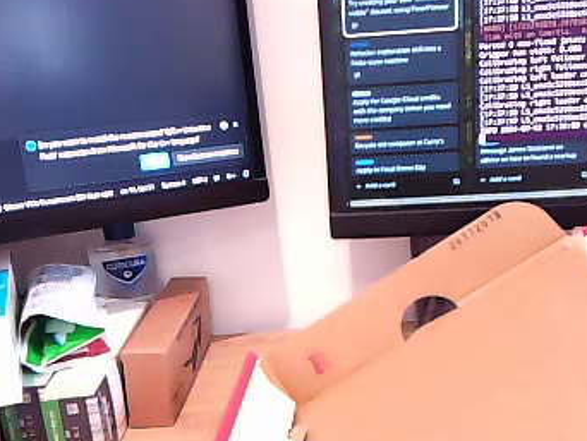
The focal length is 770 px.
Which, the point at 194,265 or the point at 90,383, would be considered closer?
the point at 90,383

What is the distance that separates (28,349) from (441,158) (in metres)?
0.288

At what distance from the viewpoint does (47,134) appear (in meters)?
0.503

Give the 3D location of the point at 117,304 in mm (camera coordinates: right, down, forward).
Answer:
(-128, 62, 572)

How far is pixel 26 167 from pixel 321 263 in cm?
22.7

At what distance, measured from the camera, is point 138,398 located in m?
0.502

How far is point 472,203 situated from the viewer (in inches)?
19.79

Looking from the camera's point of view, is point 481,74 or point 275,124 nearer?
point 481,74

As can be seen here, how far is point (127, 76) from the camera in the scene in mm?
522

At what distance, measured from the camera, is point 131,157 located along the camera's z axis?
0.528m

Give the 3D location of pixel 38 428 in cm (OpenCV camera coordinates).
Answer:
(-15.3, 12.5, 46.9)

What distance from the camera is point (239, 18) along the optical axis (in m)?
0.545

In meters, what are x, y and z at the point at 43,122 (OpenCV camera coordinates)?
(-0.153, -0.059, 0.501)

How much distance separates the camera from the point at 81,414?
0.458m

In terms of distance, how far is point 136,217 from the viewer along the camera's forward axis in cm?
53.6

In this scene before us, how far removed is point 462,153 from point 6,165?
0.929 feet

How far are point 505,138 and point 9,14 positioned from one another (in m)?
0.306

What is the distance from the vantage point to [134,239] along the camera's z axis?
1.982 feet

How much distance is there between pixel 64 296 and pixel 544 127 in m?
0.324

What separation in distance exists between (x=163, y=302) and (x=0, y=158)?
150mm
